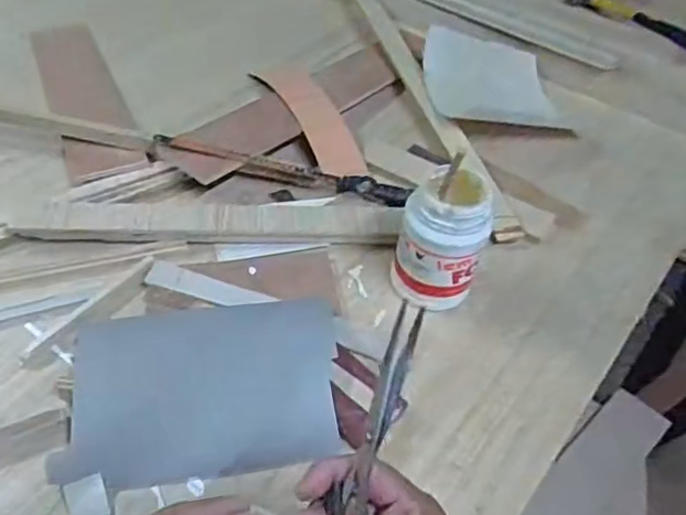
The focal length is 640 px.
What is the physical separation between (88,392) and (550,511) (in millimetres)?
1054

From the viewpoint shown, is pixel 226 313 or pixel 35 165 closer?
pixel 226 313

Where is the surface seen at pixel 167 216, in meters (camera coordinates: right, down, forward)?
(-0.184, -0.043, 0.658)

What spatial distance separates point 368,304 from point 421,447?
154 mm

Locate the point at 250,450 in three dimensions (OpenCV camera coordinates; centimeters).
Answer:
(-7.6, 15.8, 52.1)

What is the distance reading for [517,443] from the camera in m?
0.57

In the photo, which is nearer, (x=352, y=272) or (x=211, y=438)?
(x=211, y=438)

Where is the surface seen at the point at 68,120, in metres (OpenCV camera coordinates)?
(-0.327, -0.164, 0.739)

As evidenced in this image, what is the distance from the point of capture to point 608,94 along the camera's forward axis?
2.793 ft

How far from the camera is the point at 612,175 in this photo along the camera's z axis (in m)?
0.81

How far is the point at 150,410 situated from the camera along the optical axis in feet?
1.72

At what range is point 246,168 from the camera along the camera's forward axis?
29.20 inches

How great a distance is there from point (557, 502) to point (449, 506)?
893 millimetres

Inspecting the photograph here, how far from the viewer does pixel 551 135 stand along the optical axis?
33.50 inches

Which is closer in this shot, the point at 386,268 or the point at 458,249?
the point at 458,249

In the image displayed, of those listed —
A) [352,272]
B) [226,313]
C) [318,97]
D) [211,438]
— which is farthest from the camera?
[318,97]

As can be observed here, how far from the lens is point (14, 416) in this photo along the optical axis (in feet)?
1.71

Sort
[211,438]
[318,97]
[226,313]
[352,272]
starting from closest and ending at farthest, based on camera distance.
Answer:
[211,438] → [226,313] → [352,272] → [318,97]

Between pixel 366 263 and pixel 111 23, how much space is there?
1.892 feet

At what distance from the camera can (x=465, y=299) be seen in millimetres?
665

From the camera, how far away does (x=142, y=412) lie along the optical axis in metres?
0.52

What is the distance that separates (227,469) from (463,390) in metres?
0.22

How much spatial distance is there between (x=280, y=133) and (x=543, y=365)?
376 millimetres
